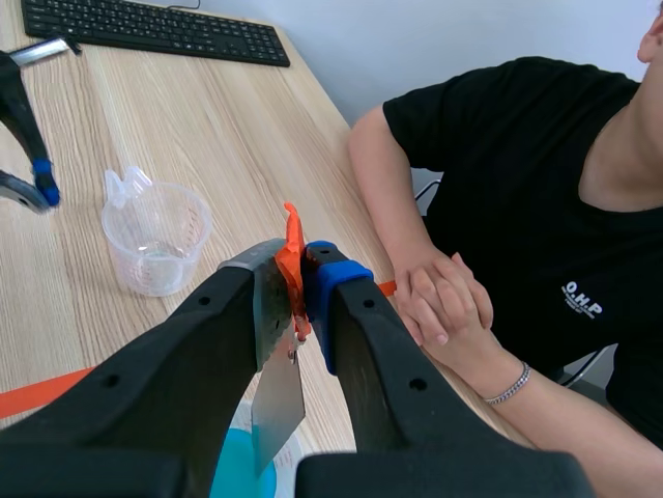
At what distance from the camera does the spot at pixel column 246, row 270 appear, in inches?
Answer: 4.1
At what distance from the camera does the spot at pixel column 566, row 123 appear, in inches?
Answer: 19.7
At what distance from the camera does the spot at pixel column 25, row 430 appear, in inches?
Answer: 2.1
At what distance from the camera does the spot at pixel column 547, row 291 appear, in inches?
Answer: 21.8
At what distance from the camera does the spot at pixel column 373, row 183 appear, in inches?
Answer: 23.7
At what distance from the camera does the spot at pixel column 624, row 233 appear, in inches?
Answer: 18.8
